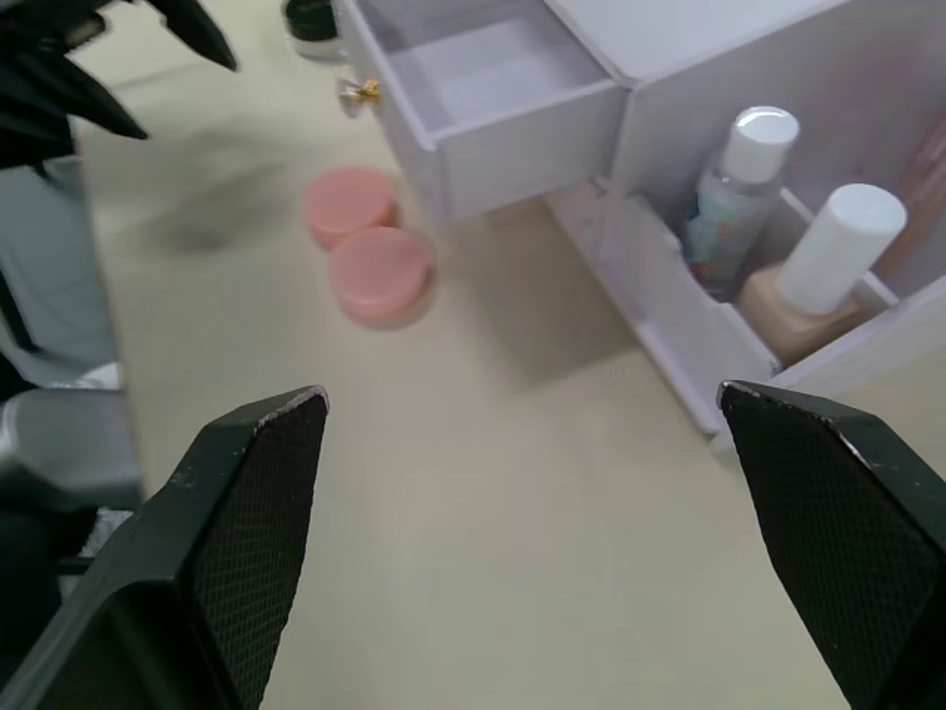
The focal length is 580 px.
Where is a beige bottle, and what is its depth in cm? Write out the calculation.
Position in the image: (795, 302)
Opposite edges: (764, 341), (900, 203)
Size in the image = √((900 - 764)² + (341 - 203)²) = 194 px
Real size ≈ 6.8 cm
Depth = focal length · real size / size in the image = 580 · 6.8 / 194 = 20.3 cm
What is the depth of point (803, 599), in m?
0.079
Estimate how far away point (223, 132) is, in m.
0.393
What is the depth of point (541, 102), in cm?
22.0
